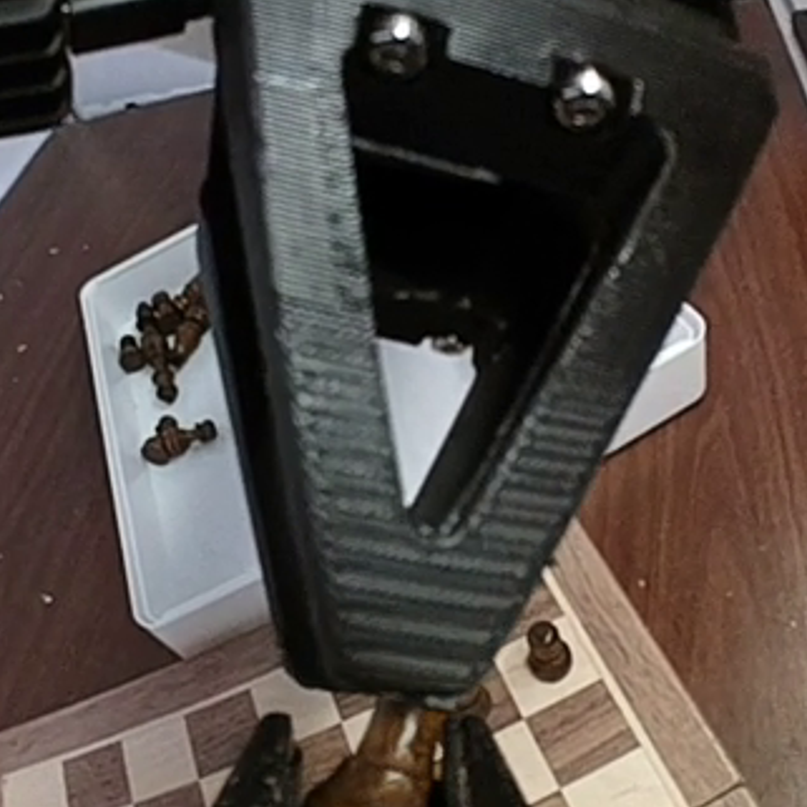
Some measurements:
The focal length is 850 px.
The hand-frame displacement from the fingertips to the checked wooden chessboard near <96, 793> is 4.3 inches to the left, 8.3 inches down and 4.9 inches forward.
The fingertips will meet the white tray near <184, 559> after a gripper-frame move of 3.5 inches to the left, 7.2 inches down and 9.7 inches forward.
